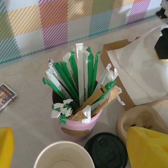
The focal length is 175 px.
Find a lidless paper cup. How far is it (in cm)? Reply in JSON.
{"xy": [66, 160], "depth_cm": 33.8}
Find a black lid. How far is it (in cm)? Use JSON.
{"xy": [108, 153], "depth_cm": 35.7}
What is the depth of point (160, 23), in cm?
71.2
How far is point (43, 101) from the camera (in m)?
0.492
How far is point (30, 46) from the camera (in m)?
0.585
